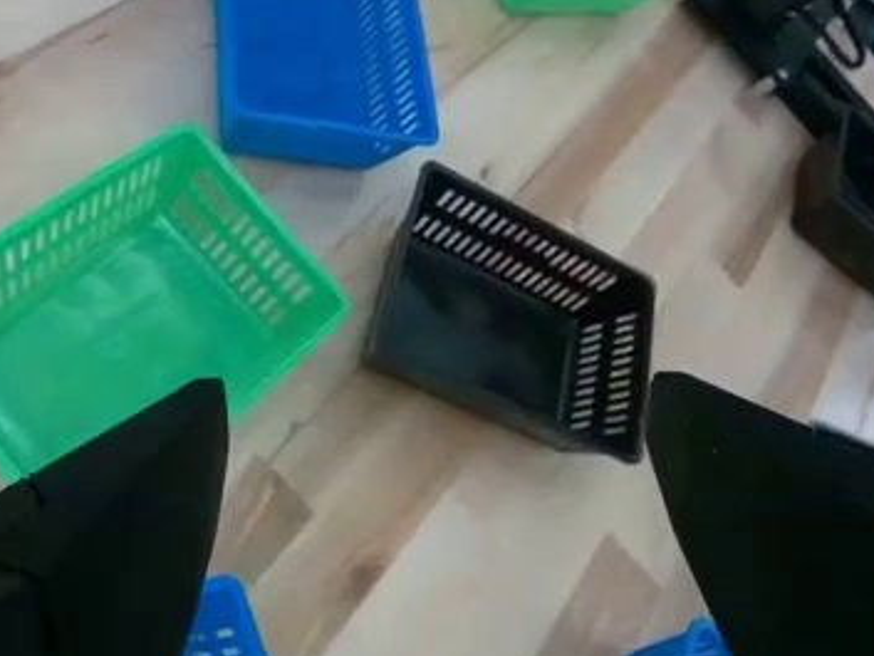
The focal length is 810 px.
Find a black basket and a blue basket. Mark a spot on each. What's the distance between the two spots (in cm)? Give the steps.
Black basket: at (513, 318), depth ~ 47.6 cm
Blue basket: at (325, 82), depth ~ 47.9 cm
Difference in the image plane ~ 17.9 cm
Depth difference = 47.9 - 47.6 = 0.3 cm
Total distance = sqrt(difference in the image plane**2 + depth difference**2) = sqrt(17.9**2 + 0.3**2) = 17.9 cm
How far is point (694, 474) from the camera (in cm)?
9.2
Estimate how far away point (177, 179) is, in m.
0.380
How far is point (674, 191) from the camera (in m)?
0.593
